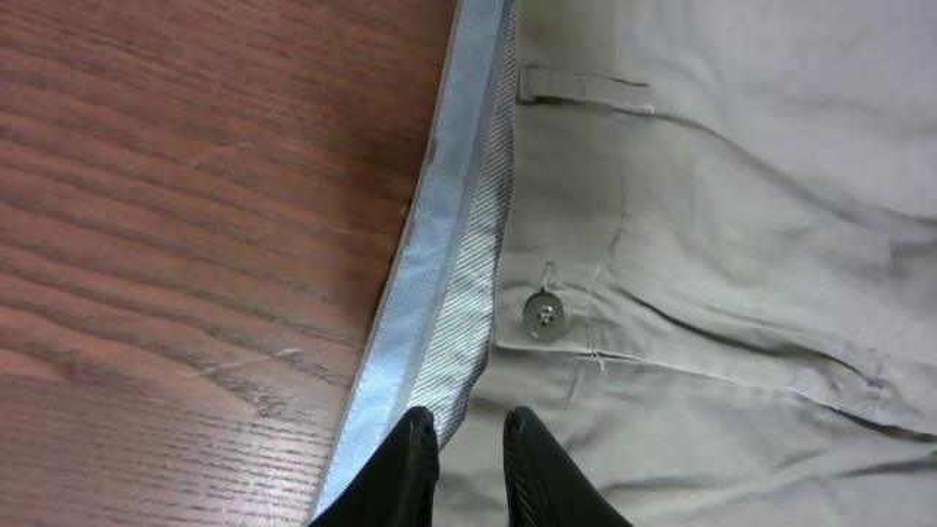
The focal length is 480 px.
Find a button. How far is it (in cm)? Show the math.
Position in the image: (545, 316)
Opposite edges: (543, 292), (543, 340)
Apparent size = 340 − 292 = 48 px
Physical size ≈ 1.8 cm
Depth = focal length × physical size / apparent size = 480 × 1.8 / 48 = 18.0 cm
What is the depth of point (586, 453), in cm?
18.7
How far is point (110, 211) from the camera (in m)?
0.15
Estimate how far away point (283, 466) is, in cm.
16.5
